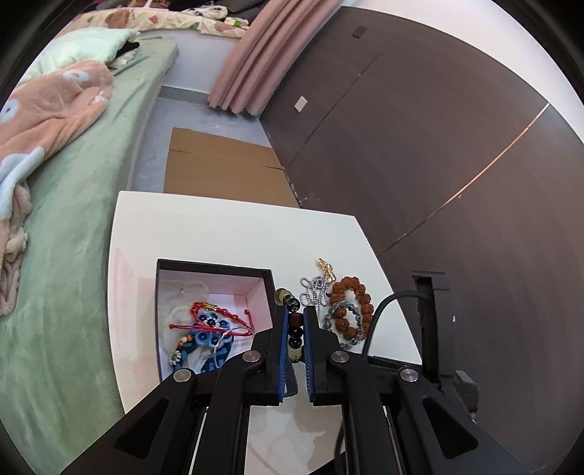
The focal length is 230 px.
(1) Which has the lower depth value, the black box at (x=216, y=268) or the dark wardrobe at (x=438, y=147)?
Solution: The black box.
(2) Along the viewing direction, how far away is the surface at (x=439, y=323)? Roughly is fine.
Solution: 13 cm.
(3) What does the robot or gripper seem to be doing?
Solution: Moving beaded jewelry into or out of a box
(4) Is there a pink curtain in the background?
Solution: Yes, near the top.
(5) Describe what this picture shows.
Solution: A wrist-camera view shows a black gripper over a white table with an open box of colorful bracelets, more beaded jewelry beside it, a bed on the left and dark brown panels on the right.
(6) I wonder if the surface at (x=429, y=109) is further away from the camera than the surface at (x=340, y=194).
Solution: No.
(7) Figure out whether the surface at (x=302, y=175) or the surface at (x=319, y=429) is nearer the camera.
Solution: The surface at (x=319, y=429).
